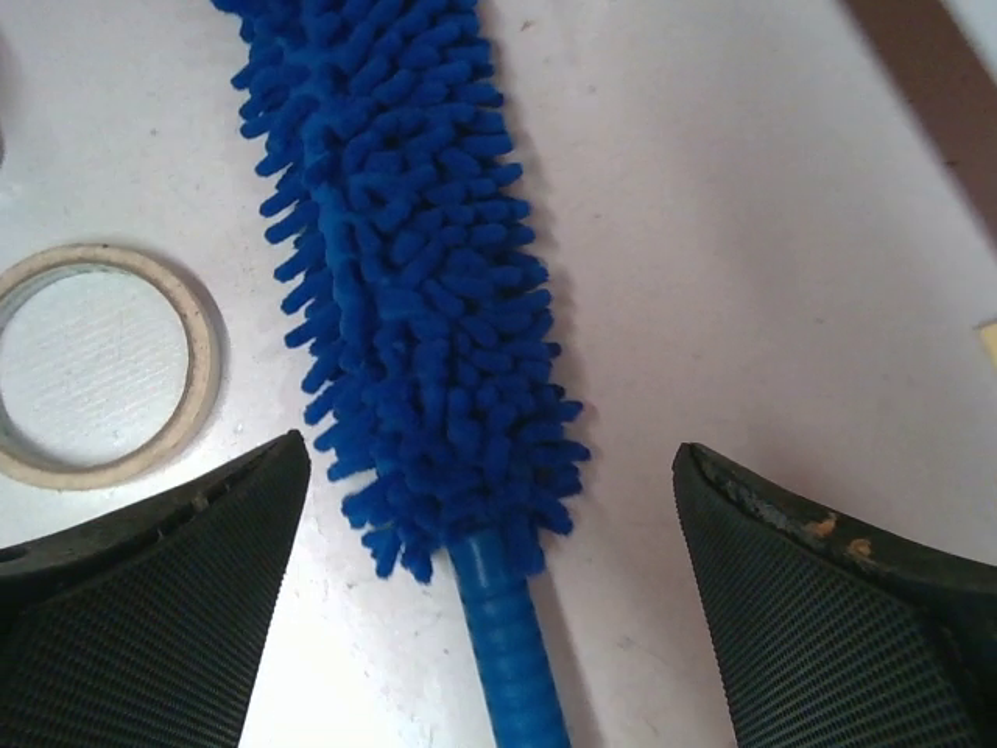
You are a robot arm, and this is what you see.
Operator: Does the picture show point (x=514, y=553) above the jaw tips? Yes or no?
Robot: No.
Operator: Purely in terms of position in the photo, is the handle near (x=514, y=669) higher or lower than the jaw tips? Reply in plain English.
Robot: In the photo, the handle near (x=514, y=669) appears lower than the jaw tips.
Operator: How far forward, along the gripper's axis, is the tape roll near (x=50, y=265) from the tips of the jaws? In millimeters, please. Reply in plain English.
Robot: Counting only the direction the gripper points, the tape roll near (x=50, y=265) is ahead of the jaw tips by 94mm.
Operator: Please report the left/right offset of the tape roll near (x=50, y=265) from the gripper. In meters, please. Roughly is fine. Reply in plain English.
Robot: The lateral shift required before the jaws line up with the tape roll near (x=50, y=265) is 0.17m left.
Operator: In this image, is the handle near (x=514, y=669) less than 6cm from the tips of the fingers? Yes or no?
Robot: no
